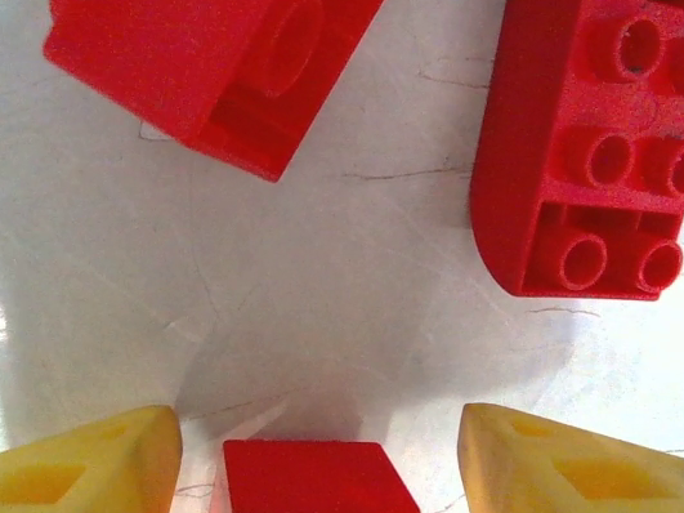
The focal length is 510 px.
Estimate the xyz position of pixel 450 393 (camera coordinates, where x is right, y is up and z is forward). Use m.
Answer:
(0.023, -0.029, 0.110)

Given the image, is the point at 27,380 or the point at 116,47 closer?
the point at 116,47

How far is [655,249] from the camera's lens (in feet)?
0.287

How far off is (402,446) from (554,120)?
0.236 feet

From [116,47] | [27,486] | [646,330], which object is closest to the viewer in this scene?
[116,47]

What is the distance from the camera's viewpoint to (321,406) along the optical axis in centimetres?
10.1

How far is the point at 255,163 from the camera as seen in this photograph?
0.064 metres

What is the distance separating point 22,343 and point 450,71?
86 millimetres

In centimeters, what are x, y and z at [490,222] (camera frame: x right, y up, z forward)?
(2.6, 0.6, 9.1)

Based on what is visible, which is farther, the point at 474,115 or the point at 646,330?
the point at 646,330

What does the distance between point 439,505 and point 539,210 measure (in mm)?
75

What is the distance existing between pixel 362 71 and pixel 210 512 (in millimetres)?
86

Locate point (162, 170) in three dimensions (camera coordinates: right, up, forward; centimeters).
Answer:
(-2.9, 1.4, 7.9)

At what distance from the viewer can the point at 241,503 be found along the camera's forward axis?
8.1cm

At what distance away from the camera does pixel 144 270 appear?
82 mm

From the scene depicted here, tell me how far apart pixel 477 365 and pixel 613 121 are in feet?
0.180

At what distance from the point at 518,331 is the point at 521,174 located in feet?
0.134

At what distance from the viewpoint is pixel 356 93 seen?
85 millimetres

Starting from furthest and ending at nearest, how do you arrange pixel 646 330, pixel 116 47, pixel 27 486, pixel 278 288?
1. pixel 646 330
2. pixel 278 288
3. pixel 27 486
4. pixel 116 47

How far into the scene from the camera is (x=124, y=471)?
0.225 ft

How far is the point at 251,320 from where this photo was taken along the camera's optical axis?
0.091 meters

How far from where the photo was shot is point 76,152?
0.074m

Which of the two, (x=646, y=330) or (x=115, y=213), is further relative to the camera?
(x=646, y=330)
